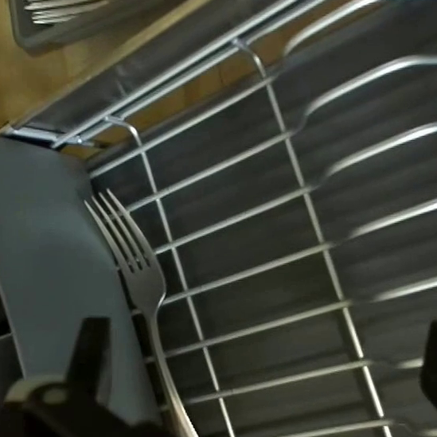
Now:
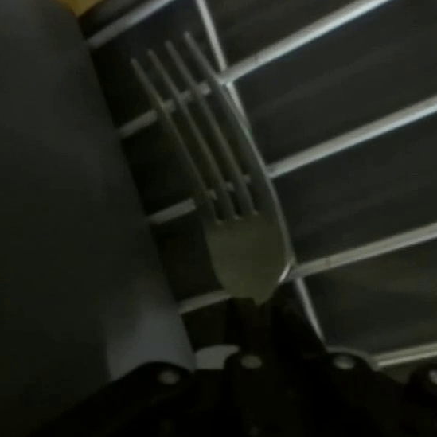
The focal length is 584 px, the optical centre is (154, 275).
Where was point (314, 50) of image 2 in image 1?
[193, 186]
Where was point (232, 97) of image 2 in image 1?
[155, 205]
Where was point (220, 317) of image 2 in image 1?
[147, 314]
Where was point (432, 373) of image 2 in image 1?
on the gripper
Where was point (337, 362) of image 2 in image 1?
on the gripper
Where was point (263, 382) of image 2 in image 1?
on the gripper
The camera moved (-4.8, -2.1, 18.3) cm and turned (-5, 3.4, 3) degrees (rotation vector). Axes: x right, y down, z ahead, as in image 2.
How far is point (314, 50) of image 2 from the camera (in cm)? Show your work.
Match in image 1: (193, 186)
Lens distortion: small
Without the rotation = (193, 186) rotated by (5, -3.4, -3) degrees = (153, 132)
Shift in x = 153 - 314 = -161 px
Pixels from centre = 153 - 154 = -1 px
Depth = (focal length * move right - pixels from centre * move ahead) / shift = (584 * (-4.8) - (-1) * 18.3) / (-161) = (-2803.2 - (-18.3)) / (-161) = -2784.9 / (-161) = 17.3 cm
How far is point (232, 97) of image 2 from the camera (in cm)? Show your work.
Match in image 1: (155, 205)
Lens distortion: small
Without the rotation = (155, 205) rotated by (5, -3.4, -3) degrees = (115, 153)
Shift in x = 115 - 232 = -117 px
Pixels from centre = 115 - 154 = -39 px
Depth = (focal length * move right - pixels from centre * move ahead) / shift = (584 * (-4.8) - (-39) * 18.3) / (-117) = (-2803.2 - (-713.7)) / (-117) = -2089.5 / (-117) = 17.9 cm
